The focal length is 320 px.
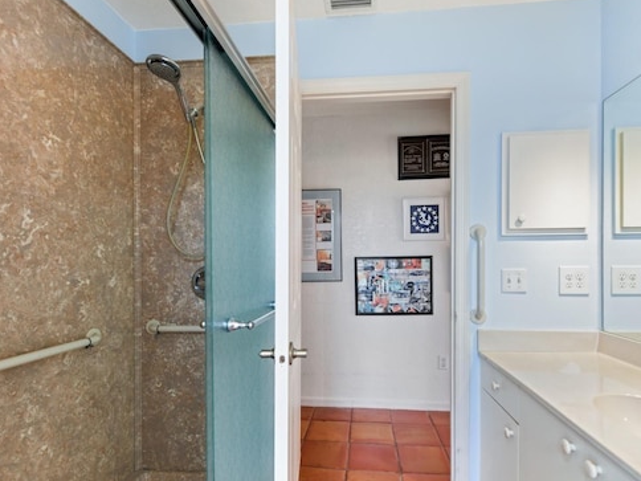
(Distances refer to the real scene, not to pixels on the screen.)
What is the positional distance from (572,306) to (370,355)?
1.53m

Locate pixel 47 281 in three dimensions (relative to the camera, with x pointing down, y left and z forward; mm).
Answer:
(167, 1076, 1314)

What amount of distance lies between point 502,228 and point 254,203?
118cm

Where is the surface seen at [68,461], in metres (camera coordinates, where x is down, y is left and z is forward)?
(0.92, 1.04, 1.34)

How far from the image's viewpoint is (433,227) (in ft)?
8.53

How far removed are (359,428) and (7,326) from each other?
2060mm

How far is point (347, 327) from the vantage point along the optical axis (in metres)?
2.66

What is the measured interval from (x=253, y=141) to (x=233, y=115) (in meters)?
0.16

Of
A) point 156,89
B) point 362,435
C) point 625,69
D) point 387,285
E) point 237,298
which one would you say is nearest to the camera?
point 237,298

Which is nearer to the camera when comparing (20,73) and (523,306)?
(20,73)

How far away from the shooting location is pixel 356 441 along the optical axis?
6.85ft

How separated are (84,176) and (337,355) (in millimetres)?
2085

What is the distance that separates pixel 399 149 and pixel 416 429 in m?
2.15

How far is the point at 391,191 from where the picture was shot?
2662 mm

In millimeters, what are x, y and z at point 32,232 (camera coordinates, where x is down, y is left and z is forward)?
(-25, 1085, 1270)

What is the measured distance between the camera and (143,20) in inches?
69.7

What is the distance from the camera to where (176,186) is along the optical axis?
174cm

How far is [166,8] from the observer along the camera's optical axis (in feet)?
5.54

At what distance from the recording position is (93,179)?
153 centimetres

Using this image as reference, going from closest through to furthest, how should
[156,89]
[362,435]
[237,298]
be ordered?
[237,298] → [156,89] → [362,435]

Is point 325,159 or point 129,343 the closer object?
point 129,343

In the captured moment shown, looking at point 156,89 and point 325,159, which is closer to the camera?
point 156,89

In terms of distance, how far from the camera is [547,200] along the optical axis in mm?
1503
